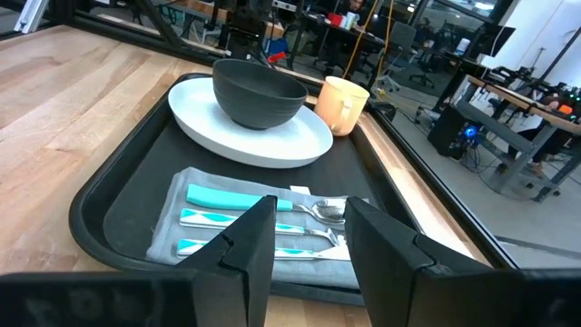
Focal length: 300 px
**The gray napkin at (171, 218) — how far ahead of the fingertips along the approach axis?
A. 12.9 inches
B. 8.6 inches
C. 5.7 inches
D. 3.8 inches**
C.

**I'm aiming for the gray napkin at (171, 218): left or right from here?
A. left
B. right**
A.

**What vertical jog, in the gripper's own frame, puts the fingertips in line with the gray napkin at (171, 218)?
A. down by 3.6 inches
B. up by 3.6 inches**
A.

